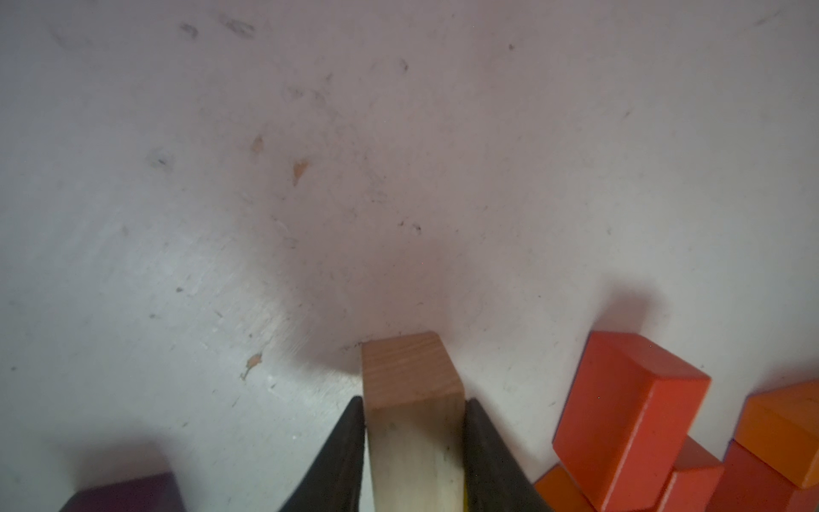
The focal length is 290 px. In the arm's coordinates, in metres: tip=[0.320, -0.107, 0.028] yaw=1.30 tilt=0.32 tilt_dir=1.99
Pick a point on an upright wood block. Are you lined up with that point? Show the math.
Upright wood block: pixel (411, 376)
Where the gripper would land: (410, 413)
Offset right in the picture ≈ 0.000 m
Offset up in the picture ≈ 0.016 m
Picture right, in the arm's axes = (cos(yaw), sin(yaw)) = (cos(1.30), sin(1.30)) = (0.267, 0.964)
Picture up, in the arm's axes = (-sin(yaw), cos(yaw)) = (-0.964, 0.267)
Move = offset right * picture right + offset up * picture up = 0.000 * (0.267, 0.964) + 0.016 * (-0.964, 0.267) = (-0.015, 0.004) m
New position = tip + move = (0.320, -0.107) + (-0.015, 0.004) = (0.305, -0.103) m
Distance to move = sqrt((-0.015)^2 + 0.004^2) = 0.016 m
Lined up (within 0.02 m)? 0.016 < 0.02, so yes
